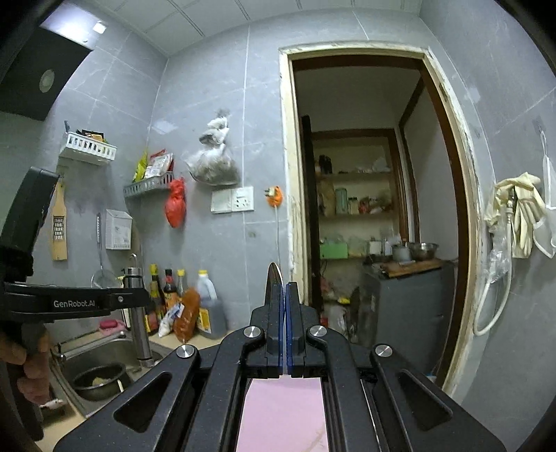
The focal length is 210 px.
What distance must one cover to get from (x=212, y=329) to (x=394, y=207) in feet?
6.053

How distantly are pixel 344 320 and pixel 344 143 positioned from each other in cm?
165.8

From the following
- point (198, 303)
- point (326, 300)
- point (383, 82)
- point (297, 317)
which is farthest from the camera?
point (326, 300)

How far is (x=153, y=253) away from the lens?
883 mm

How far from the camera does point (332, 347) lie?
0.068 metres

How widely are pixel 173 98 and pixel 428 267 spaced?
1652 millimetres

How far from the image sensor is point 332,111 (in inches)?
72.08

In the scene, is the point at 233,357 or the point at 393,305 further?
the point at 393,305

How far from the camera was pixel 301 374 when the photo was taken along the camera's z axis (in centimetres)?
6.7

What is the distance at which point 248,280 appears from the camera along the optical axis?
29.85 inches

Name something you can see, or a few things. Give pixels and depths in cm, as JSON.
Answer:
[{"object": "doorway", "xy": [365, 209], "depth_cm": 187.9}]

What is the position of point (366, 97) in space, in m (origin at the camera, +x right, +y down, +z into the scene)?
(0.792, -1.251, 1.533)

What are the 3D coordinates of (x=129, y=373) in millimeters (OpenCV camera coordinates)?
(-490, 451, 451)

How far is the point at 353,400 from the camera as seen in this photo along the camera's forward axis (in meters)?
0.044

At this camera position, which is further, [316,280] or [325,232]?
[325,232]

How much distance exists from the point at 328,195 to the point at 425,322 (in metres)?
1.393

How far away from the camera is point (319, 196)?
194.3cm

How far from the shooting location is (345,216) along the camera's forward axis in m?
1.982
